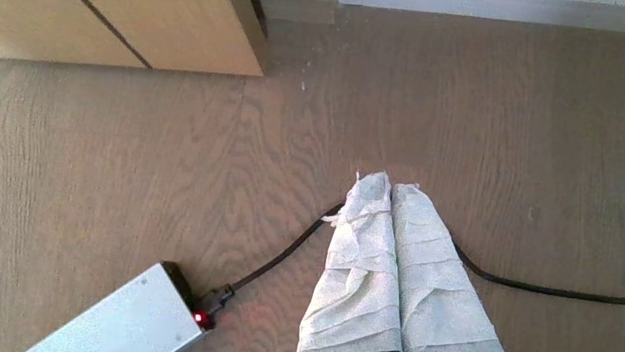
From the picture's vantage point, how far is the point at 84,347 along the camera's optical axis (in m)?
0.58

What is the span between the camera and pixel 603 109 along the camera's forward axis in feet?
2.14

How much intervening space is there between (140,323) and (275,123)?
31.4 centimetres

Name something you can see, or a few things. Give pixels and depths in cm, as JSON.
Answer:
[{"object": "silver power brick", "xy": [105, 344], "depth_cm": 58.4}]

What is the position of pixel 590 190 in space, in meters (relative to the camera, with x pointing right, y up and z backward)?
(0.376, -0.020, -0.627)

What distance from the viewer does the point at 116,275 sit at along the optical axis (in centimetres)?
65.8

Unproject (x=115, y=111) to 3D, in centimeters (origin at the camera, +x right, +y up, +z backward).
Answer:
(-27.8, 9.0, -70.5)

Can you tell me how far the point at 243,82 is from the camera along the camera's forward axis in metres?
0.70

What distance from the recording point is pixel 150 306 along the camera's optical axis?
59.2 centimetres

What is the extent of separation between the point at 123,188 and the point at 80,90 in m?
0.16

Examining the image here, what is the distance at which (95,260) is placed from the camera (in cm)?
66.5

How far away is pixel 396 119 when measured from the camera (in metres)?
0.67

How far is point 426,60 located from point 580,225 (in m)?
0.31

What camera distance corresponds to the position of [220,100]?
2.289 ft

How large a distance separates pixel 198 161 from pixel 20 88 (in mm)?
285
